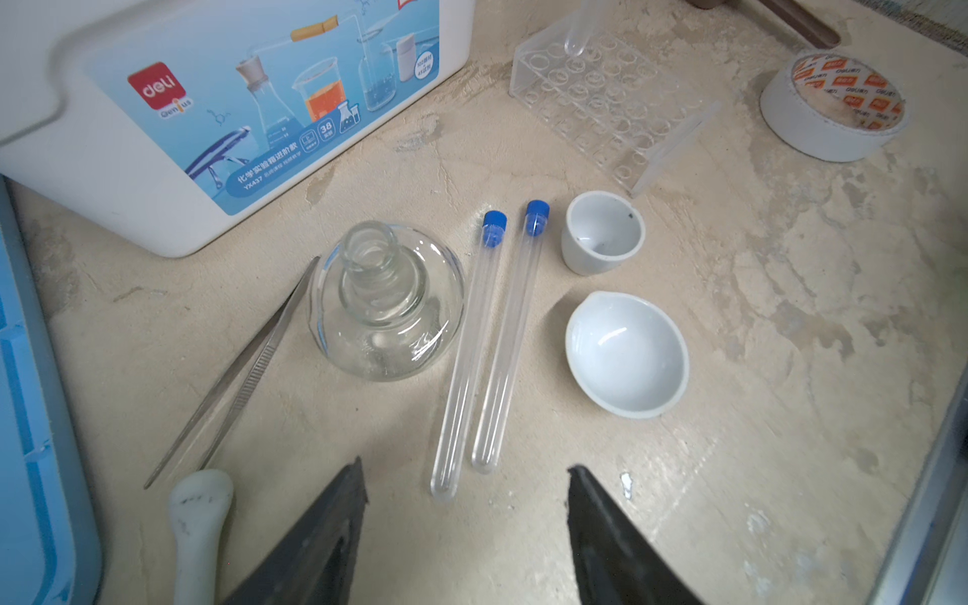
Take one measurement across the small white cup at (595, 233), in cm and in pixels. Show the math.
Actual size ≈ 4.8 cm
Endpoints: (561, 233), (645, 233)
Size in the image = 645 - 561 = 84 px
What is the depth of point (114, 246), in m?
0.226
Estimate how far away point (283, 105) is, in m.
0.192
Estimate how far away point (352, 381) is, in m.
0.197
